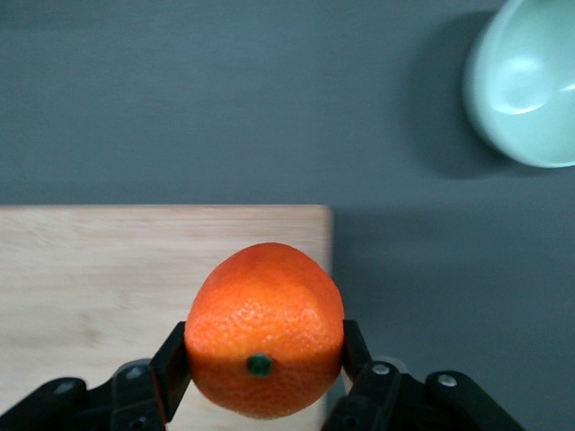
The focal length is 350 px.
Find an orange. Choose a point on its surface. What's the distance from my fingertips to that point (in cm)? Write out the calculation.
Where the fingertips would meet: pixel (268, 350), depth ≈ 16.4 cm
Orange: pixel (264, 331), depth ≈ 12.4 cm
Ahead = object depth - fingertip depth = 12.4 - 16.4 = -4.0 cm
Right of the fingertips ≈ 0.1 cm
Down from the fingertips ≈ -2.2 cm
Total distance = sqrt(ahead^2 + right^2 + down^2) = sqrt((-4.0)^2 + 0.1^2 + (-2.2)^2) = 4.6 cm
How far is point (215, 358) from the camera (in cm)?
12.7
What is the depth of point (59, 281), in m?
0.30
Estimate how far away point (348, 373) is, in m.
0.14
